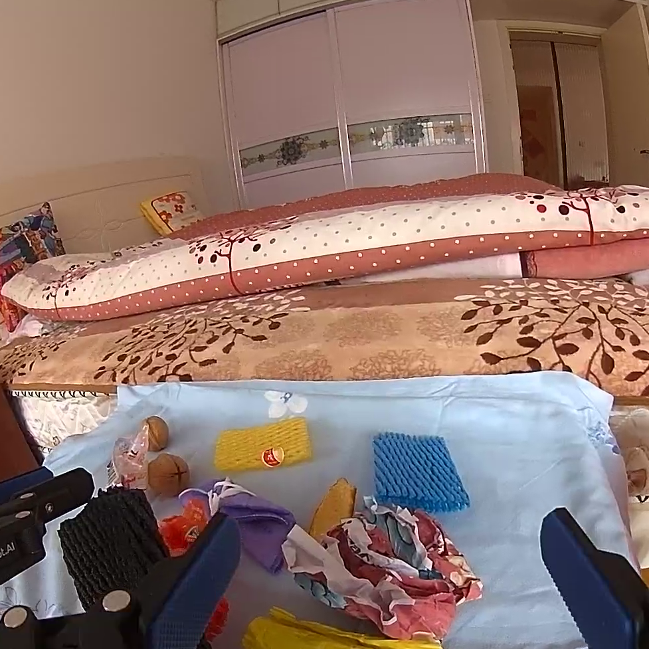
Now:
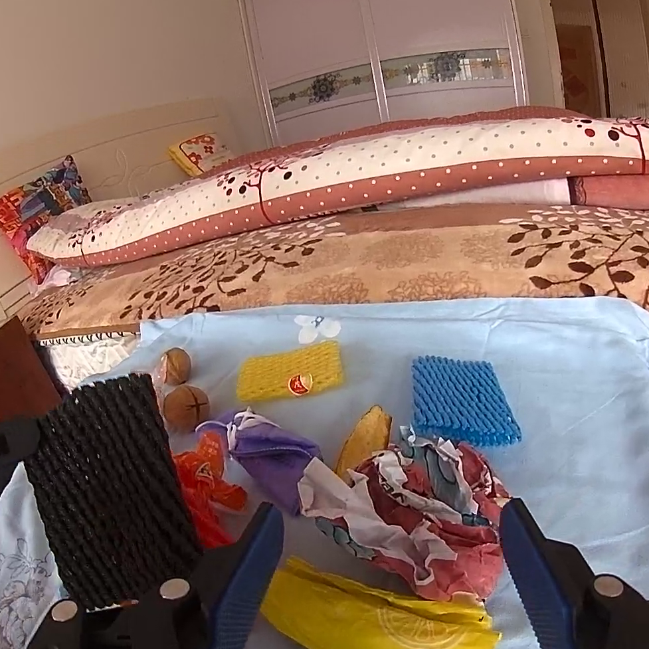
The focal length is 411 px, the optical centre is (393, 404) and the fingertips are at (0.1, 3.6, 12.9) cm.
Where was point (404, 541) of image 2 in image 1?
[371, 591]
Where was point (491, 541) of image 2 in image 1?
[444, 591]
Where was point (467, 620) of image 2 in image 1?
out of view
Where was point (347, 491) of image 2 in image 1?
[322, 552]
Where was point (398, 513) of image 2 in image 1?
[365, 570]
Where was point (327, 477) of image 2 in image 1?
[305, 540]
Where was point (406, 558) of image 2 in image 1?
[373, 605]
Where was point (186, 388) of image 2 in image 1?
[168, 457]
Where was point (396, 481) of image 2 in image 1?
[362, 544]
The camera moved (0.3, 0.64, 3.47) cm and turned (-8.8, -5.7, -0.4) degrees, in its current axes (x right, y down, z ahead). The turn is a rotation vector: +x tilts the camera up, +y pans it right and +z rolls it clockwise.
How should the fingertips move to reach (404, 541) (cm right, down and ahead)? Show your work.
In image 1: (371, 591)
Lens distortion: too large to triangulate
Depth ≈ 12.9 cm
Right of the camera ≈ 0.4 cm
Down from the camera ≈ 4.5 cm
From the fingertips = (right, down, depth) − fingertips = (0.4, 4.5, 12.9) − (0.1, 3.6, 12.9) = (0.3, 0.9, 0.0) cm
Would the fingertips close on that exact spot? yes
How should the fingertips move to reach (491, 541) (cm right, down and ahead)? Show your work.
In image 1: (444, 591)
Lens distortion: too large to triangulate
Depth ≈ 15.2 cm
Right of the camera ≈ 3.9 cm
Down from the camera ≈ 5.4 cm
From the fingertips = (right, down, depth) − fingertips = (3.9, 5.4, 15.2) − (0.1, 3.6, 12.9) = (3.8, 1.8, 2.3) cm
Would the fingertips close on that exact spot? no
